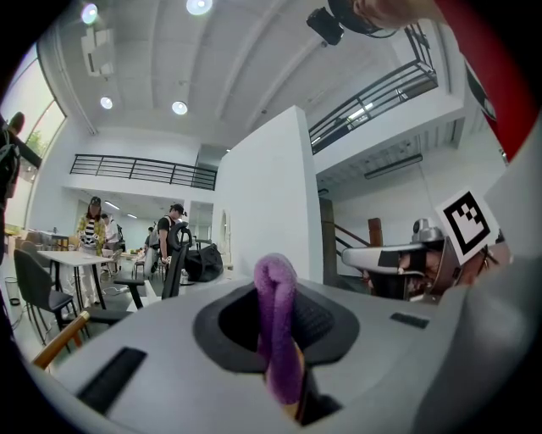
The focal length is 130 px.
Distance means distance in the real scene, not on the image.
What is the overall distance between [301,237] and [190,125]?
18.405ft

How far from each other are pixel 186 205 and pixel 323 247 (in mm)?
4030

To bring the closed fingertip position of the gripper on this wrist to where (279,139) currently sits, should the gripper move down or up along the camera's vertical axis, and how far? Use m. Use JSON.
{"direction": "up", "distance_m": 0.636}

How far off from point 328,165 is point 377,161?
1.12 meters

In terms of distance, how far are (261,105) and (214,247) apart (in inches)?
193.04

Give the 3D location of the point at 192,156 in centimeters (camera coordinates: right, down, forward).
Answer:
(-279.1, -209.6, 382.4)

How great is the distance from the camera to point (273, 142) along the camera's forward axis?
3.103 ft

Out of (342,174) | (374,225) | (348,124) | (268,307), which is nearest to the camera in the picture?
(268,307)

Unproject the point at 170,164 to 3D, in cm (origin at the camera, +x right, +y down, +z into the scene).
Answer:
(-327.6, -168.1, 331.7)

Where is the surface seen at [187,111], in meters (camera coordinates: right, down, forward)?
(-3.120, -3.860, 3.400)

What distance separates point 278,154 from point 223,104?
4.79 metres

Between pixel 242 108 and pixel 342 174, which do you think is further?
pixel 242 108

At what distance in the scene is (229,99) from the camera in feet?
11.32

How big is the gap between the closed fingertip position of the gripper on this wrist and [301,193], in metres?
0.56

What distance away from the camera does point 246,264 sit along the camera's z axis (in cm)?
112.3

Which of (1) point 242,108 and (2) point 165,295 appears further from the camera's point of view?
(1) point 242,108

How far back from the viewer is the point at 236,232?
4.839 feet

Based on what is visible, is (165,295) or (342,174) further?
(342,174)

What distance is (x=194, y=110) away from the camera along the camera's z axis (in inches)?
136.05

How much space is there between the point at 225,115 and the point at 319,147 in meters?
4.02

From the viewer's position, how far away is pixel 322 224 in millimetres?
631

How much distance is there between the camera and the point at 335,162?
6.588 ft

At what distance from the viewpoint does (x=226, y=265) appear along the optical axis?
1421 millimetres

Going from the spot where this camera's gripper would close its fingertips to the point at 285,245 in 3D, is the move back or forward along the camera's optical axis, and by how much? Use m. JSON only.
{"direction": "forward", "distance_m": 0.581}

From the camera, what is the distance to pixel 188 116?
11.545 feet

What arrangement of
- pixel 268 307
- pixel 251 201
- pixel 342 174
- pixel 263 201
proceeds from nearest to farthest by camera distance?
1. pixel 268 307
2. pixel 263 201
3. pixel 251 201
4. pixel 342 174

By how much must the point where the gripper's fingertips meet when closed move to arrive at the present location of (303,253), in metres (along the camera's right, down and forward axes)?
(0.139, 0.120, 0.466)
